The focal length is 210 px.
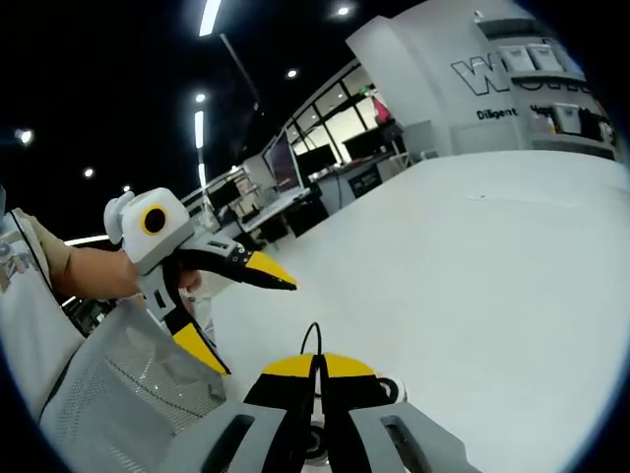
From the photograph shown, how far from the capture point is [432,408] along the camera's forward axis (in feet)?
0.357

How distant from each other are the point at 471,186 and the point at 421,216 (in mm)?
197

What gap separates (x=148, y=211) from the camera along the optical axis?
141 mm

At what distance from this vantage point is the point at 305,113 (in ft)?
12.200

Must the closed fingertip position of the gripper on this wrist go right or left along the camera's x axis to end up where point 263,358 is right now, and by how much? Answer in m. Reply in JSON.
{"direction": "left", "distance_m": 0.078}

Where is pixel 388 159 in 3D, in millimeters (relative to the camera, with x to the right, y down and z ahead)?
(785, -998, 2066)

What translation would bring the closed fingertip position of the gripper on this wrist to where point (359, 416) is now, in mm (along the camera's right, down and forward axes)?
(9, -10, -77)

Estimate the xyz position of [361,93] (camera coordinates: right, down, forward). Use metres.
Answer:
(0.707, -2.502, 2.598)

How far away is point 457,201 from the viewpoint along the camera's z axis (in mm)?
384

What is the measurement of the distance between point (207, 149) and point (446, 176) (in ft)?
13.675

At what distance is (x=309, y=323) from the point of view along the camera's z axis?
0.907 feet

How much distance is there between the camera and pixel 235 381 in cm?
22.3

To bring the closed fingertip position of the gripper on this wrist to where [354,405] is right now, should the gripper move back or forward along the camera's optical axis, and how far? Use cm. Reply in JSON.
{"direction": "back", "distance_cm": 6.9}

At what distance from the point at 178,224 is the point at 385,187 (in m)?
0.728

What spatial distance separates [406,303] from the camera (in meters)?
0.230

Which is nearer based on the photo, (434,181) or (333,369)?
(333,369)

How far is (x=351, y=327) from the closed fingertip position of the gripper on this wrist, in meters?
0.122

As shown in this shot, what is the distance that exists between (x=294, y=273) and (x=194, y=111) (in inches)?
120.06

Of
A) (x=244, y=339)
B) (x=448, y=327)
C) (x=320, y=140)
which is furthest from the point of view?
(x=320, y=140)

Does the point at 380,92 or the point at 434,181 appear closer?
the point at 434,181

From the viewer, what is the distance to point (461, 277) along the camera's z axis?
0.700 ft

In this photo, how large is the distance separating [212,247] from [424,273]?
10.34 inches

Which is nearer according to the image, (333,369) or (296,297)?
(333,369)

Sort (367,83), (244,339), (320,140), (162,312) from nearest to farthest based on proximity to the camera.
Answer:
(162,312)
(244,339)
(367,83)
(320,140)

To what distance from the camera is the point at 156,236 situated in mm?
150

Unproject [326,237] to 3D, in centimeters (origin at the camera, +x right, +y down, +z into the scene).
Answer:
(2.2, -2.9, 54.3)

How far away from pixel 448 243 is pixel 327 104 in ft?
13.073
